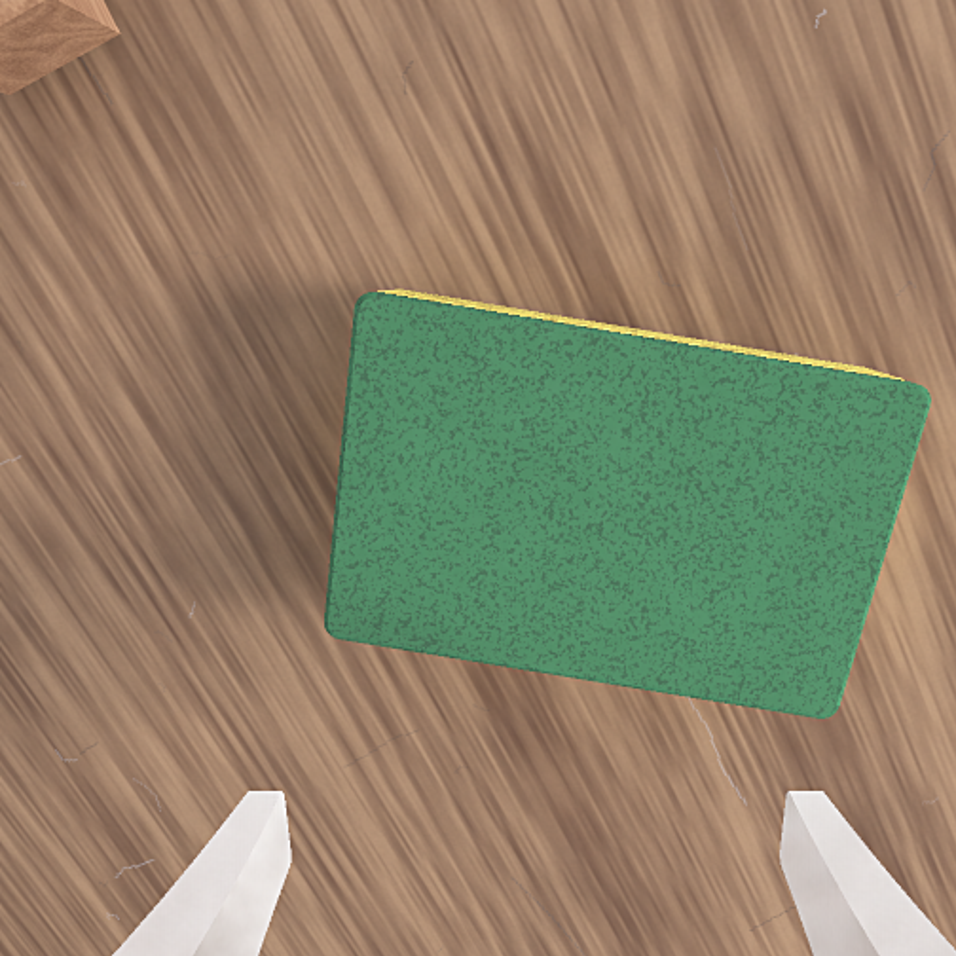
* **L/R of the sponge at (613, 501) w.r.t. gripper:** right
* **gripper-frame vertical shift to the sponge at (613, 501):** up by 3.8 centimetres
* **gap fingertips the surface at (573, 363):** 7.4 centimetres
